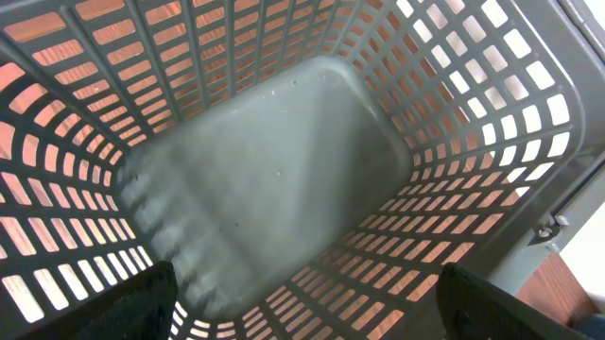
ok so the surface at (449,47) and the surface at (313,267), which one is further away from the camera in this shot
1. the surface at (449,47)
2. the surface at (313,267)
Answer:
2. the surface at (313,267)
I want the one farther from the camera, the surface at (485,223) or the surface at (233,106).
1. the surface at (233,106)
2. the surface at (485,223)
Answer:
1. the surface at (233,106)
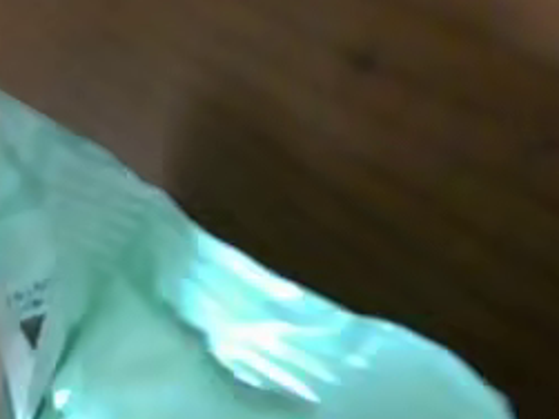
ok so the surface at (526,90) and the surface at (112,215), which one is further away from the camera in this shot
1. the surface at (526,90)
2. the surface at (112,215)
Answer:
2. the surface at (112,215)
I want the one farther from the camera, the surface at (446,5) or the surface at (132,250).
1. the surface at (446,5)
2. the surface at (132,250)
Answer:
2. the surface at (132,250)
